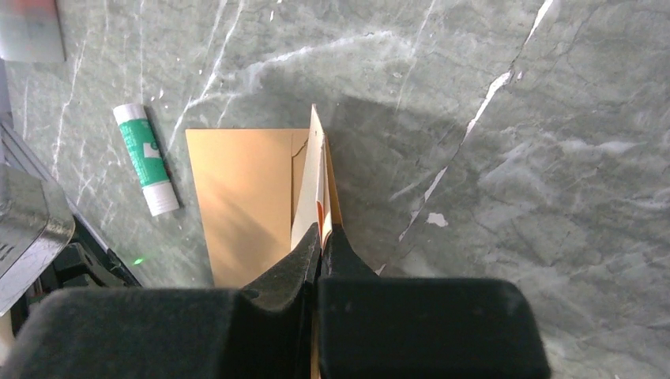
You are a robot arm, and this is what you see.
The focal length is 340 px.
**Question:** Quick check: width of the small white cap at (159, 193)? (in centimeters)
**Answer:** 2.0 centimeters

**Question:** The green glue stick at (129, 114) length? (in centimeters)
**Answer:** 8.2 centimeters

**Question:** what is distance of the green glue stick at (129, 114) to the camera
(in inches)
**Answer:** 9.6 inches

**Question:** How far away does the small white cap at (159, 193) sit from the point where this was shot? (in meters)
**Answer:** 0.249 meters

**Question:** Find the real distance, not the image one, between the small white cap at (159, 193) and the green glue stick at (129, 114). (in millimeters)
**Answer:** 60 millimeters

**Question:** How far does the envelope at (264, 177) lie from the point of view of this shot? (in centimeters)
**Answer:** 19.9 centimeters

